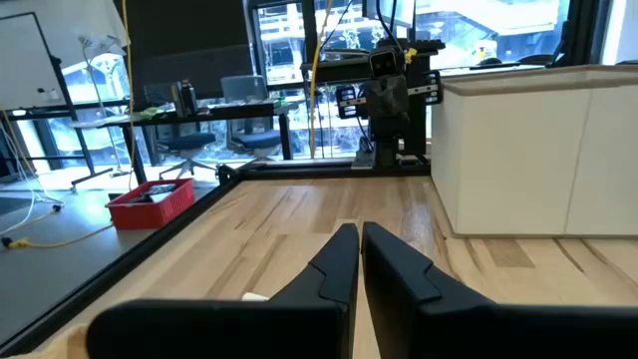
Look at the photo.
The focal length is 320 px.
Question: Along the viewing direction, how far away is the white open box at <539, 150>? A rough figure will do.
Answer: From where the picture was taken, the white open box at <539, 150> is about 39 cm away.

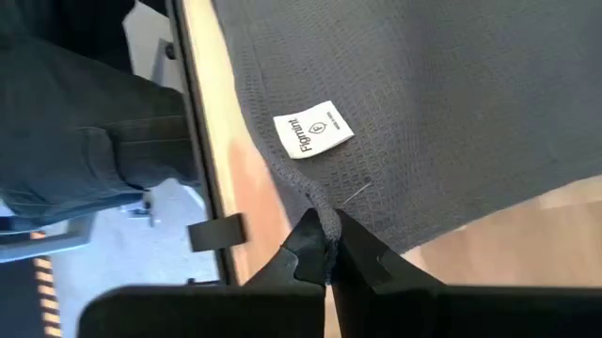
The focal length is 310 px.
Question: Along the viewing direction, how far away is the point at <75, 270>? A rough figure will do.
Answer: From where the picture was taken, the point at <75, 270> is about 141 cm away.

